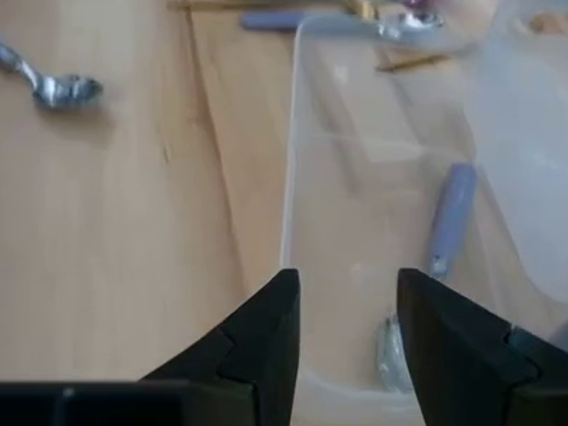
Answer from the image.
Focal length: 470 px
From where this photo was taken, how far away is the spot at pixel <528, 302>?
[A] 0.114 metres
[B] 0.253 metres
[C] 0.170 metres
[B]
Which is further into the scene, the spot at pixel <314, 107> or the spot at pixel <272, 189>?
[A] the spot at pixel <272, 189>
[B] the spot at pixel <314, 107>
[B]
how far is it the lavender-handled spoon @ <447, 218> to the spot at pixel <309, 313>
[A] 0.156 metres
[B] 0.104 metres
[B]
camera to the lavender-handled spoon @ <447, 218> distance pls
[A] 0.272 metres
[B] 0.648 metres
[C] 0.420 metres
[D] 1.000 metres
[A]
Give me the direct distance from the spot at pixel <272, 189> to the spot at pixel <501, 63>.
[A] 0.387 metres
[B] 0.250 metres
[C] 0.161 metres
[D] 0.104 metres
[B]
